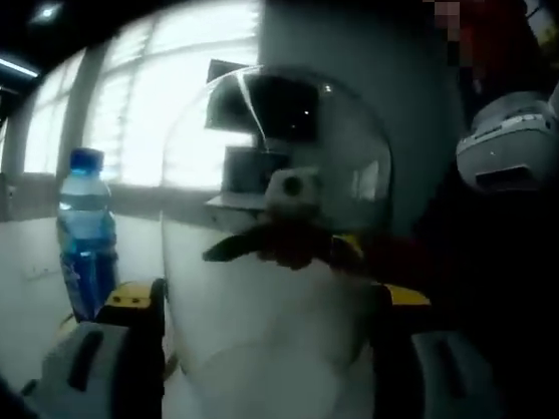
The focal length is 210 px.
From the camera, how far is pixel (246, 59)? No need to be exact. 49 inches.
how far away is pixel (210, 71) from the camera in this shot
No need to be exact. 32 inches.
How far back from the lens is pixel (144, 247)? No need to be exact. 21 inches.
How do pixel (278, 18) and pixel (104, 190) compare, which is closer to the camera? Pixel (104, 190).
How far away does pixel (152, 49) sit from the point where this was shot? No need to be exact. 51 inches.
